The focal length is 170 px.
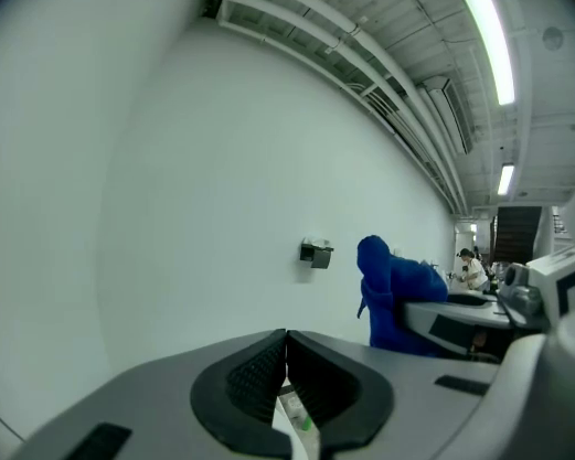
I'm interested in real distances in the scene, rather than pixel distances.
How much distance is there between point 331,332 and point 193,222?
3.905 ft

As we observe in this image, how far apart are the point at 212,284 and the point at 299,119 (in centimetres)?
112.3

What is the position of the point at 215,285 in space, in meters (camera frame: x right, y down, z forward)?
(-0.344, 0.259, 0.728)

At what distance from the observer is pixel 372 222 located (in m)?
1.379

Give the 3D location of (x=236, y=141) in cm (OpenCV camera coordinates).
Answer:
(-26.0, -46.5, 80.9)

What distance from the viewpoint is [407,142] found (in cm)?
181.6

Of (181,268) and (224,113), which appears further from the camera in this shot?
(224,113)

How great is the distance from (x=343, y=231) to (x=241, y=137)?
895 mm

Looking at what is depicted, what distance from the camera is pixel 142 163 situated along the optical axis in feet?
1.910

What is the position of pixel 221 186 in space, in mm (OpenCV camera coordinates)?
(-315, -211, 766)

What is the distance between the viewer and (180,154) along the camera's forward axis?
670 mm

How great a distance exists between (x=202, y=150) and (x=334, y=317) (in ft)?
4.419

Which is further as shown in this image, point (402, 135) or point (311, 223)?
point (402, 135)

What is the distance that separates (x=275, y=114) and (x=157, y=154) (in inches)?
27.53

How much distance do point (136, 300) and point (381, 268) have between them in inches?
34.97

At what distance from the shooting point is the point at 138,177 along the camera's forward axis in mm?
574

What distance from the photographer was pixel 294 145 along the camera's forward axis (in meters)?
0.990

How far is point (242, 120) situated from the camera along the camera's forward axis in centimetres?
82.5

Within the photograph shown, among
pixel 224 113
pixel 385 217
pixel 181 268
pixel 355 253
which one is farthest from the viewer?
pixel 385 217

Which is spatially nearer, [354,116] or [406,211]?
[354,116]

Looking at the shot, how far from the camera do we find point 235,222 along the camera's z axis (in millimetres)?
794

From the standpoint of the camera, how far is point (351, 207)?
1234 mm

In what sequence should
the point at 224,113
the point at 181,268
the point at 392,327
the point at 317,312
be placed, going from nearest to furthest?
the point at 392,327 < the point at 181,268 < the point at 224,113 < the point at 317,312
